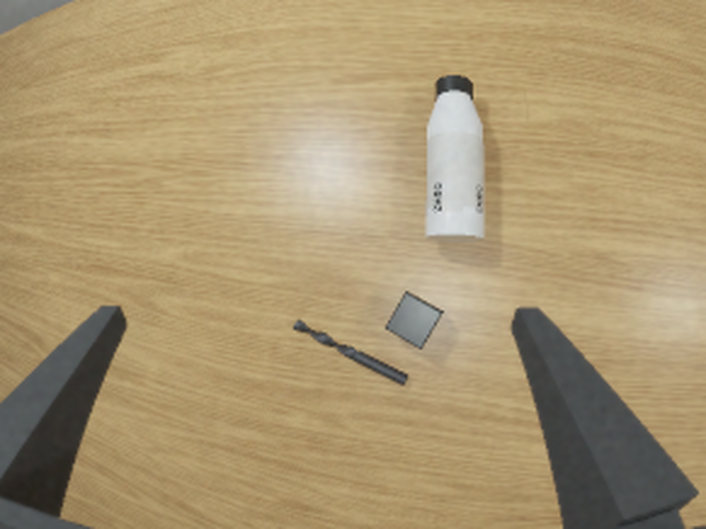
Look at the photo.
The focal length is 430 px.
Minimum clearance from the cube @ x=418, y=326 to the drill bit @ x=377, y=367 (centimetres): 2.5
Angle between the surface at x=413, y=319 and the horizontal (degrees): 0
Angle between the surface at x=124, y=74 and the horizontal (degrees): 0
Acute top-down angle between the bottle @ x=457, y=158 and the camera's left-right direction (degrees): 87
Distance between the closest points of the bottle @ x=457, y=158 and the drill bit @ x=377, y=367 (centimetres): 9.8
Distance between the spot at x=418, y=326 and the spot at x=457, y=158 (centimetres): 11.8
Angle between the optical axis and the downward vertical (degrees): 14
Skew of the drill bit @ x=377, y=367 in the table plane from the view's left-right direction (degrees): 26
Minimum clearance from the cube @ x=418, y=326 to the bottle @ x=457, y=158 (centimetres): 4.0
